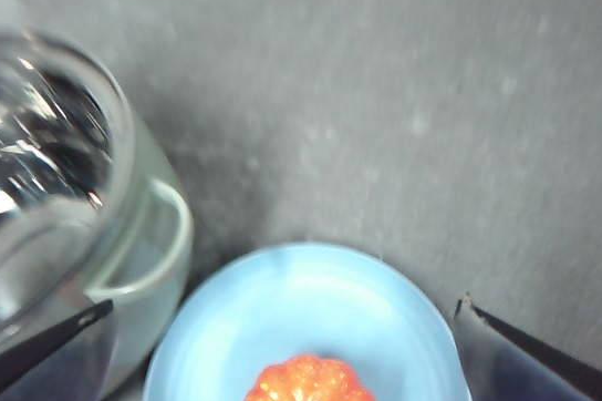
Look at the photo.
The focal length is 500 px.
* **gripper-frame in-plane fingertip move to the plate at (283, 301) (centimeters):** left by 0.1, then down by 11.5
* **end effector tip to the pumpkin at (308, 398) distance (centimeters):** 15.7
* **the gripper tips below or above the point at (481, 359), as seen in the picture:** above
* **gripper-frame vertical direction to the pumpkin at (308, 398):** down
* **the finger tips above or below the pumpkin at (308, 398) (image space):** above
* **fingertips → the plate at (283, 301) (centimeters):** 22.9
